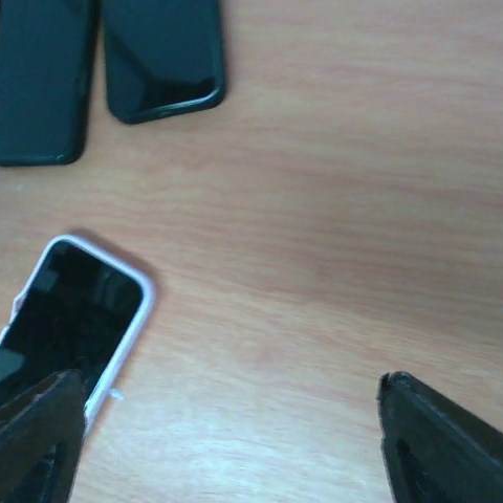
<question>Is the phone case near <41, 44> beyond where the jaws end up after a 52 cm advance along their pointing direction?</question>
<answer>No.</answer>
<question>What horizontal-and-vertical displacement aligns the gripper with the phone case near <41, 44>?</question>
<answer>Left by 12.6 cm / up by 7.6 cm.</answer>
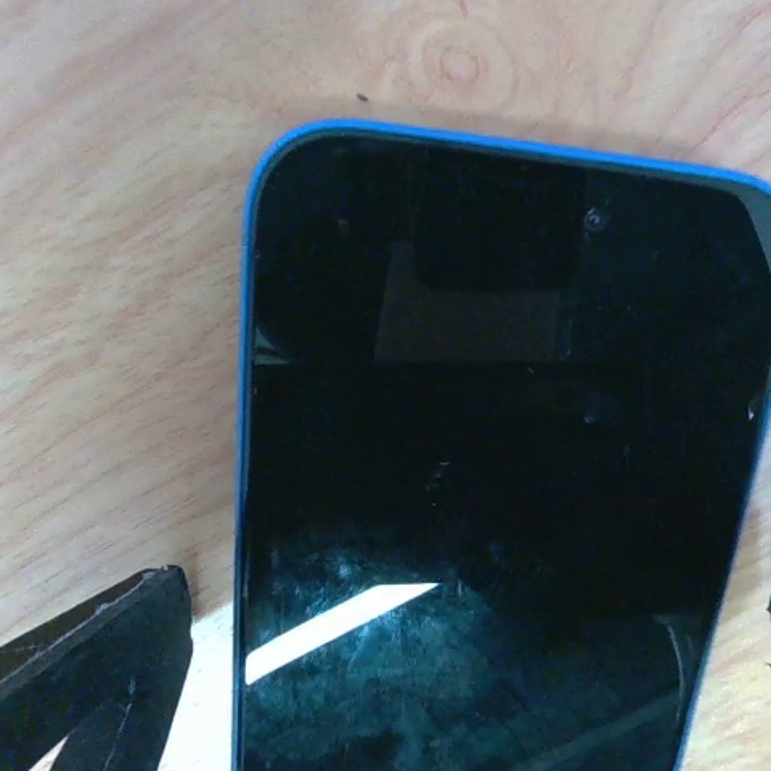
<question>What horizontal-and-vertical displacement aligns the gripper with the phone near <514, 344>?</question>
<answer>Right by 0.5 cm / up by 3.8 cm.</answer>
